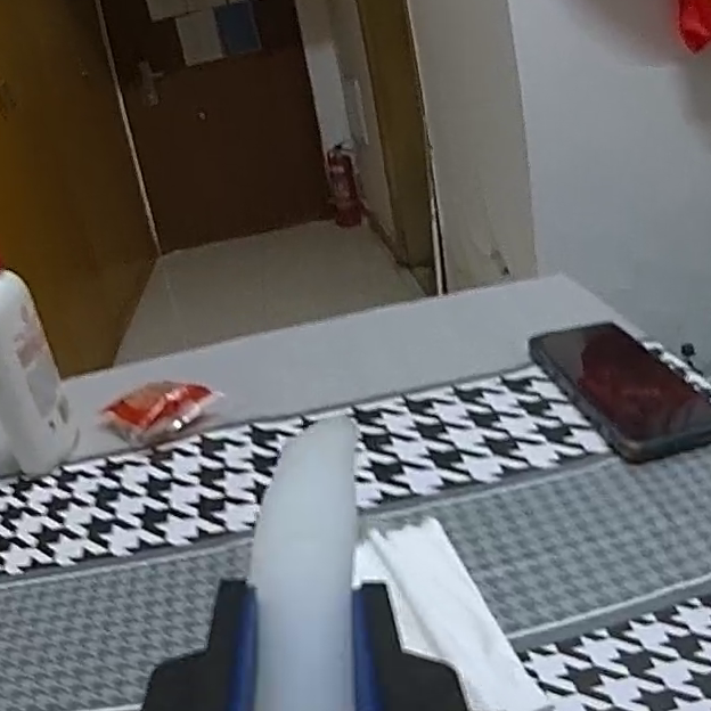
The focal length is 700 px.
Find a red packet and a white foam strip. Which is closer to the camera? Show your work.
Red packet: pixel (157, 407), depth ≈ 49.1 cm
White foam strip: pixel (307, 593), depth ≈ 12.0 cm
Depths: 12.0 < 49.1
Closer to the camera: white foam strip
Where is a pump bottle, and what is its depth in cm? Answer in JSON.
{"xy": [8, 362], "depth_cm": 44.7}
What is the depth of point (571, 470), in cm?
37.8
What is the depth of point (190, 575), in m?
0.365
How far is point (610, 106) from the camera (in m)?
1.220
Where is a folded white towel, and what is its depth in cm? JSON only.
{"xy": [449, 596], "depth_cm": 29.1}
